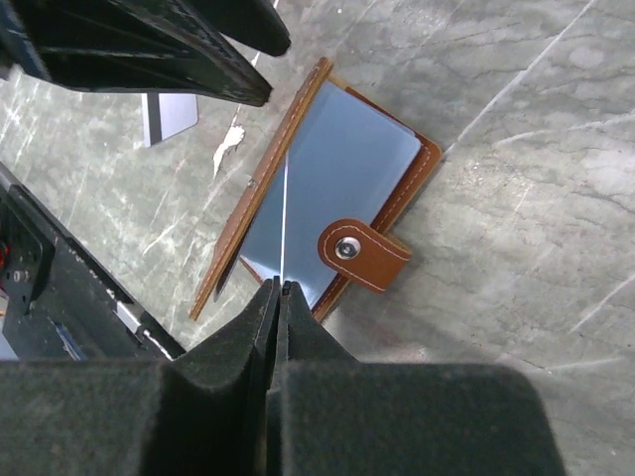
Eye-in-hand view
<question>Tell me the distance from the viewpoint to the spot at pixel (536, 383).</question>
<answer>6.1 inches.</answer>
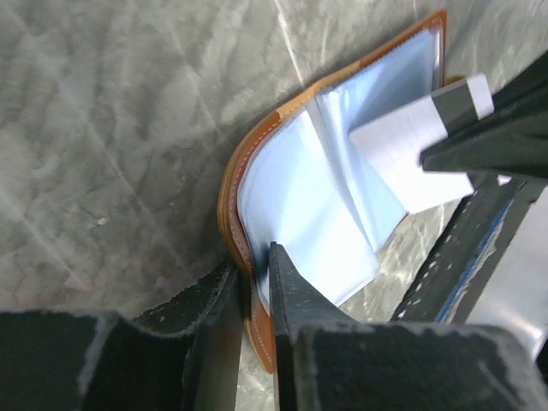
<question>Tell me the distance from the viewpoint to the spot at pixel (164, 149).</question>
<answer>4.7 inches.</answer>
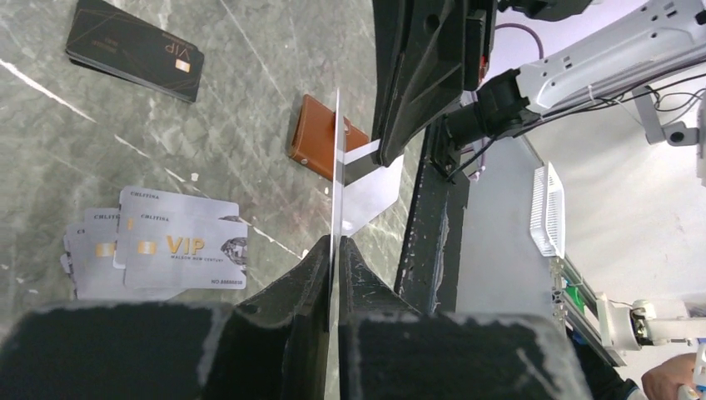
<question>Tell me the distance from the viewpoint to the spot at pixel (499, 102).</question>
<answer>21.1 inches.</answer>
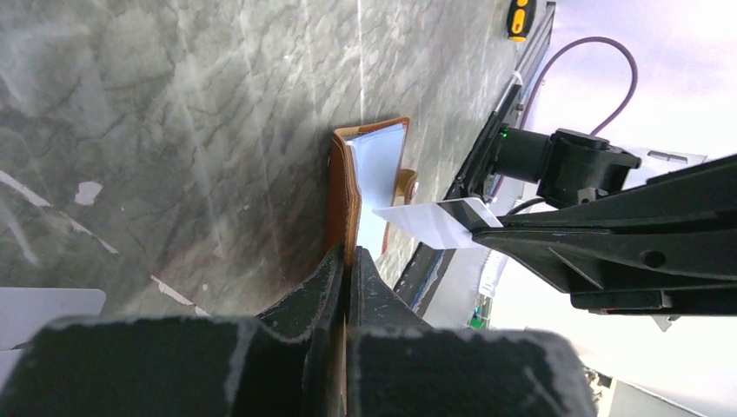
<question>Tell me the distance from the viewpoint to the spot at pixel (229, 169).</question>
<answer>5.7 inches.</answer>
